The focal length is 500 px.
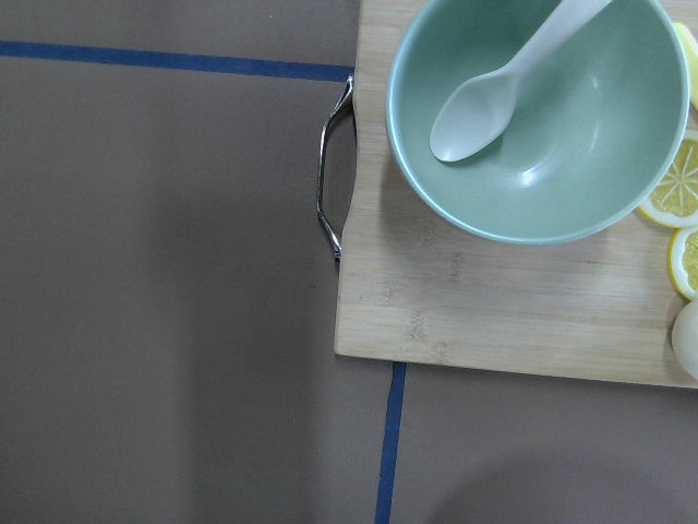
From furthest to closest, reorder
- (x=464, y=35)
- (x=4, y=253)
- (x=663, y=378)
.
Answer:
(x=4, y=253)
(x=663, y=378)
(x=464, y=35)

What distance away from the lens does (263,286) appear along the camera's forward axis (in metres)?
0.338

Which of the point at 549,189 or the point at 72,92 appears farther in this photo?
the point at 72,92

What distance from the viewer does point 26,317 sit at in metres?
0.350

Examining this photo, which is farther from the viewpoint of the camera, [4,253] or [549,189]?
[4,253]

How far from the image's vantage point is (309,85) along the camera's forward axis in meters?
0.326

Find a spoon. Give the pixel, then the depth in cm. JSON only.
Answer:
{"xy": [480, 116], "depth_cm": 27.3}

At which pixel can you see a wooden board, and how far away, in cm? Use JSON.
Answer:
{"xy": [491, 317], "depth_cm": 31.7}

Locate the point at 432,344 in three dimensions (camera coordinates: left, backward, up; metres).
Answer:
(-0.052, -0.320, -0.053)

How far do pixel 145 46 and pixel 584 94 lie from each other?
272mm

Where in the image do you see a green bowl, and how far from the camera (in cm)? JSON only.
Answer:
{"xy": [588, 153], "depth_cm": 27.4}

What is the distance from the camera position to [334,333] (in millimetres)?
336

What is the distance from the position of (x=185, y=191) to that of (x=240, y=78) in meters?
0.083

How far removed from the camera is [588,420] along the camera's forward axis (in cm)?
33.0

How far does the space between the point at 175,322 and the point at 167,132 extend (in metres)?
0.127

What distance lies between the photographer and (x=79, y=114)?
337 mm

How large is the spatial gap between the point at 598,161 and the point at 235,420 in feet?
0.911

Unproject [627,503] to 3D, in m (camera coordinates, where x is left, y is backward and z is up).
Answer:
(-0.183, -0.332, -0.161)

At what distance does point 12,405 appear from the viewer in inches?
14.01

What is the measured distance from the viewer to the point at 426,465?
33.9 centimetres
